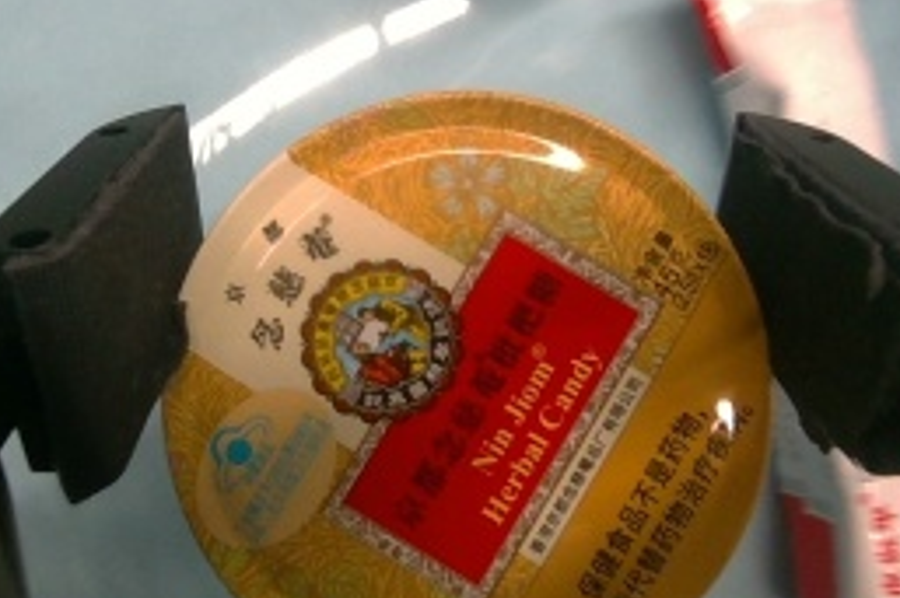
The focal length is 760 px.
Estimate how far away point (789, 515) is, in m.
0.13
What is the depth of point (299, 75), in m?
0.13
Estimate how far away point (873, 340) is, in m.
0.07
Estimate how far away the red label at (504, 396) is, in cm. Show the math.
Physical span: about 3.2 cm
Endpoints: (414, 544), (576, 279)
Span in the image = sqrt((576 - 414)^2 + (544 - 279)^2) = 311 px
Depth = focal length * physical span / span in the image = 760 * 3.2 / 311 = 7.8 cm
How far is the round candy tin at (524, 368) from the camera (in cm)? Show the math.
Physical span: about 6.1 cm
Endpoints: (183, 368), (765, 368)
Span in the image = 765 - 183 = 582 px
Depth = focal length * physical span / span in the image = 760 * 6.1 / 582 = 8.0 cm
